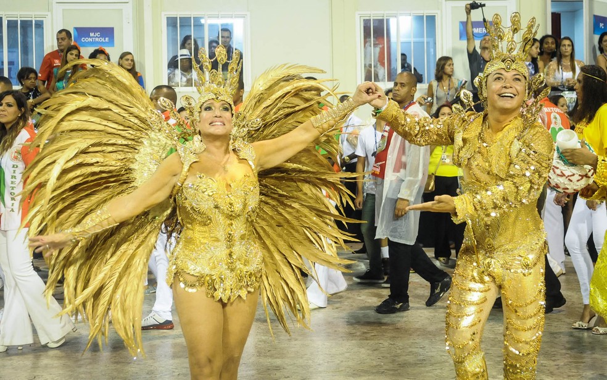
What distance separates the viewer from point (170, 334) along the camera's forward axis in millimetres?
5973

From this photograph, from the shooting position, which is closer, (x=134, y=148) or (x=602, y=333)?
(x=134, y=148)

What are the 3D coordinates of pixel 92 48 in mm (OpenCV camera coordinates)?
(-3462, -2322, 12000)

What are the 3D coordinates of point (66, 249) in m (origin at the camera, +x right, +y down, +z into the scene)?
(-1.32, 0.33, 4.05)

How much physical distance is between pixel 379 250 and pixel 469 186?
3.84 metres

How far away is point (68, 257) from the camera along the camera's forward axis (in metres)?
4.09

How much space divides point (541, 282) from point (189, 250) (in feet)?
6.08

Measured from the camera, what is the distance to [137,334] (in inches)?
153

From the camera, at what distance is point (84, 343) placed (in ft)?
19.1

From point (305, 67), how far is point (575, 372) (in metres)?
2.70

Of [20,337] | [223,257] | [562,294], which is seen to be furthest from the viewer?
[562,294]

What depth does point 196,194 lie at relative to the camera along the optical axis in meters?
3.68

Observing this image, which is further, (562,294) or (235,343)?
(562,294)

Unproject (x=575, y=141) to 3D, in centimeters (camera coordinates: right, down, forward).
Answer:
(152, -27, 407)

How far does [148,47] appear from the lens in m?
12.0

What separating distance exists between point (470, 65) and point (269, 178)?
21.4ft

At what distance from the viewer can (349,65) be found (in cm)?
1220

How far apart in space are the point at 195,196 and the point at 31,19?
969cm

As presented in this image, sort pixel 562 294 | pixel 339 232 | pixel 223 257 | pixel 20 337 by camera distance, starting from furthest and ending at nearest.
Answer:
pixel 562 294 → pixel 20 337 → pixel 339 232 → pixel 223 257

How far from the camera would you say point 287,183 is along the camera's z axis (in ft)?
14.4

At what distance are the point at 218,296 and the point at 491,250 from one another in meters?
1.46

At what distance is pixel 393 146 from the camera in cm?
620

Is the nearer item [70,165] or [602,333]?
[70,165]
